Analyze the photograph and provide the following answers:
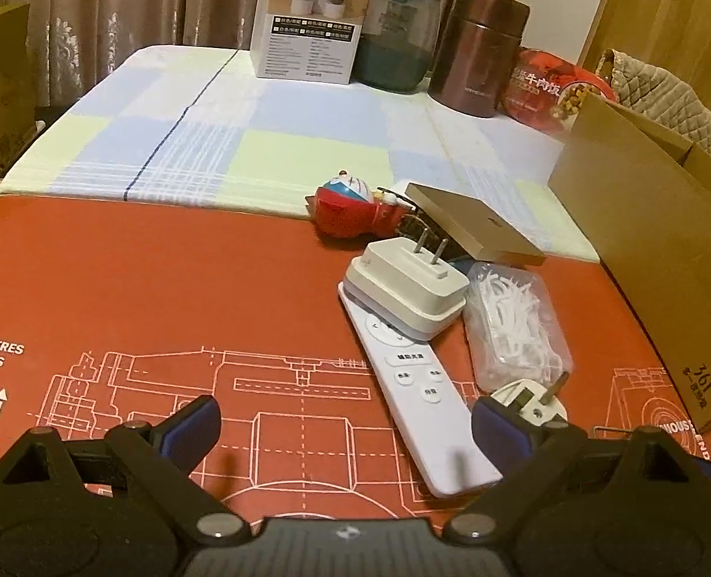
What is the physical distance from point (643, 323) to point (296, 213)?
1.011ft

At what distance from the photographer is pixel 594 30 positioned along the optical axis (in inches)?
23.71

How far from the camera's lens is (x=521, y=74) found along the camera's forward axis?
23.42 inches

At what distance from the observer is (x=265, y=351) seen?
22.7cm

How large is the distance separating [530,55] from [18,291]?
719mm

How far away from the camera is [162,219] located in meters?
0.29

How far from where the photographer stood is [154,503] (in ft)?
0.21

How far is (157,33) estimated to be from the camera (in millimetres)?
1200

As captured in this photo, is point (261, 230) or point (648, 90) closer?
point (261, 230)

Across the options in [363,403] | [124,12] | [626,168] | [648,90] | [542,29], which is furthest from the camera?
[124,12]

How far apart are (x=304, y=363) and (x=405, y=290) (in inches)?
2.64

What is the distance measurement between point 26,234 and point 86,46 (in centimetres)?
145.3

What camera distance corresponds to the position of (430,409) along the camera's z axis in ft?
0.66

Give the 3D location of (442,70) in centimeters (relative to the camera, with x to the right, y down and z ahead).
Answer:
(13.1, -32.5, 57.8)

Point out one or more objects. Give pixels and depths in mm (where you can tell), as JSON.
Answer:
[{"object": "white two-prong adapter", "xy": [402, 290], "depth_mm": 235}, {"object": "glass jar", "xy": [399, 33]}, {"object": "white carton", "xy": [312, 15], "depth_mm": 478}, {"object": "white remote", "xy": [416, 392], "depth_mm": 206}, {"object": "mat", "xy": [127, 276], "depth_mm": 242}, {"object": "flat gold box", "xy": [474, 218], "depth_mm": 310}]

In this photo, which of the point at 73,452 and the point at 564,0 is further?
the point at 564,0

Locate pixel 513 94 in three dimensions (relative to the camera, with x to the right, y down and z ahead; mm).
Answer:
(255, -312, 613)

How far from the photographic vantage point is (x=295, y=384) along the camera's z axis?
216 mm
